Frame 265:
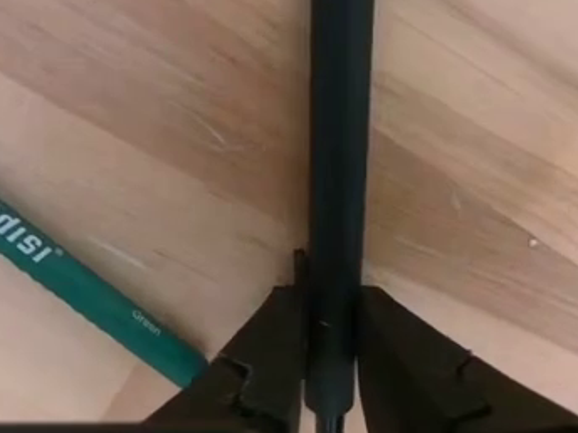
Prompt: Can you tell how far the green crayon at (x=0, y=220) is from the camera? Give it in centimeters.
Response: Roughly 9.8 cm.

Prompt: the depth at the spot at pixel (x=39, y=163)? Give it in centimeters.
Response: About 9.7 cm from the camera.

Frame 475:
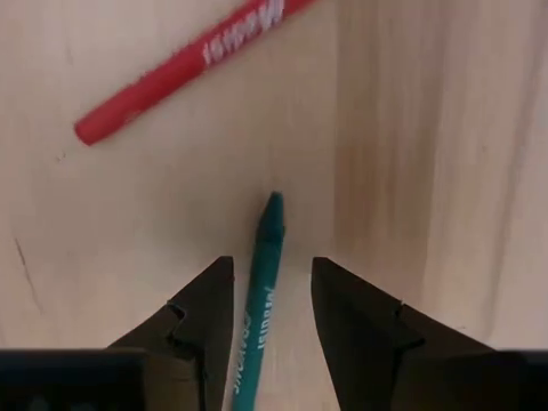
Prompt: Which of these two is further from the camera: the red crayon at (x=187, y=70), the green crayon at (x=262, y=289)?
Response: the green crayon

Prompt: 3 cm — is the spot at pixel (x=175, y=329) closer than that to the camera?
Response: no

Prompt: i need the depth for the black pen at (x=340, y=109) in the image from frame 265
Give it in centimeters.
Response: Close to 8.9 cm.

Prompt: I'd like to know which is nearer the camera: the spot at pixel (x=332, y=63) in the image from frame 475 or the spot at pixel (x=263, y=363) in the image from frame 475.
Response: The spot at pixel (x=332, y=63) in the image from frame 475 is in front.

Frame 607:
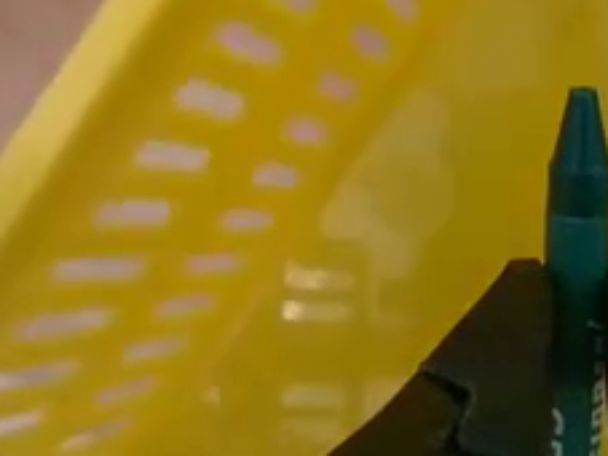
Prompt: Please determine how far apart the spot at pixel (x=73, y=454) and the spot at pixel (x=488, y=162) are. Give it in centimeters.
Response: 6.6 cm or so.

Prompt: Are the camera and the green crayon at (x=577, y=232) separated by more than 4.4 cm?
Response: yes

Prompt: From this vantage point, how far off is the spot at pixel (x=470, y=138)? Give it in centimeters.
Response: Around 12.4 cm.

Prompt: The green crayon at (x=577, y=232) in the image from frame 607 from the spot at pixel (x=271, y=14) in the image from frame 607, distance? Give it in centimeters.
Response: The distance is about 4.1 cm.

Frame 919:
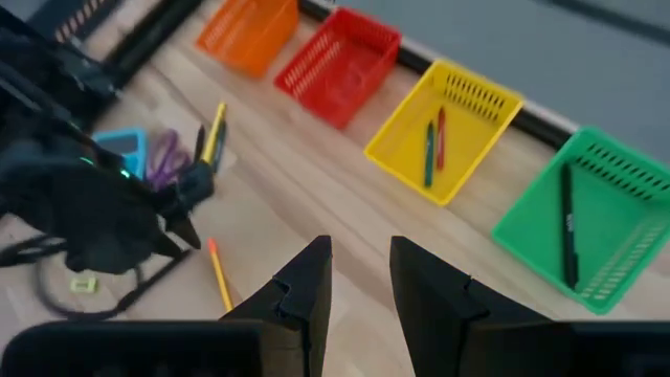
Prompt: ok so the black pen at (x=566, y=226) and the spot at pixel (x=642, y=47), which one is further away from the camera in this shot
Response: The spot at pixel (x=642, y=47), I'd say.

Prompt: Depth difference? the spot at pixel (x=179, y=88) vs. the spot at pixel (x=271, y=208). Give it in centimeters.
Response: Close to 12.6 cm.

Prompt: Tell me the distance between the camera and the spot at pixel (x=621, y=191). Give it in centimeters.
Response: Around 36.2 cm.

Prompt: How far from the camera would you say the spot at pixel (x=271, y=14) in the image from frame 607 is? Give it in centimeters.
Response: Roughly 9.3 cm from the viewpoint.

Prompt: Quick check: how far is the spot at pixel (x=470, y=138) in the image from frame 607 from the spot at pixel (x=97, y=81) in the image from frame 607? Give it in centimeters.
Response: I'd say 6.0 cm.

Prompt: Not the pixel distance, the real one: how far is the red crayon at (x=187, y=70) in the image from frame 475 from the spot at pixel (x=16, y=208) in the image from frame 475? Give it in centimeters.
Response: ~6.6 cm

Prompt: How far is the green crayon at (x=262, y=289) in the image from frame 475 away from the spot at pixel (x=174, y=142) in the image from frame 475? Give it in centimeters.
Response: 5.1 cm or so.

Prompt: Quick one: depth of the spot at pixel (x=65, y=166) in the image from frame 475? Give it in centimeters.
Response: Roughly 10.0 cm from the viewpoint.

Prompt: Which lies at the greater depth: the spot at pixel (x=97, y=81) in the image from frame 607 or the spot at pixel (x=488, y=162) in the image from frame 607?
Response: The spot at pixel (x=488, y=162) in the image from frame 607, by depth.

